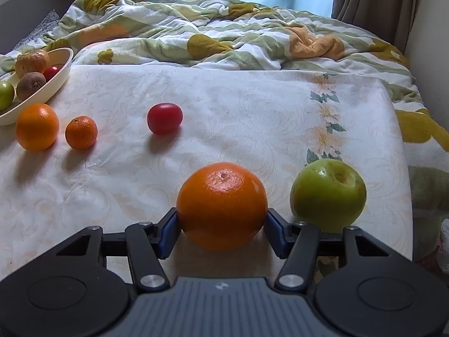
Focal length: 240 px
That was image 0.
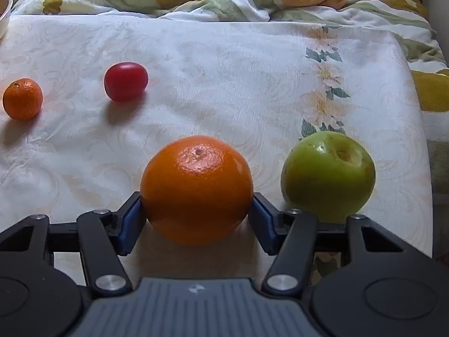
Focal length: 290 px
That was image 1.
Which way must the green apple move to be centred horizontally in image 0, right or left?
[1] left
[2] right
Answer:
1
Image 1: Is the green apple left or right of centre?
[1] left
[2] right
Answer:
2
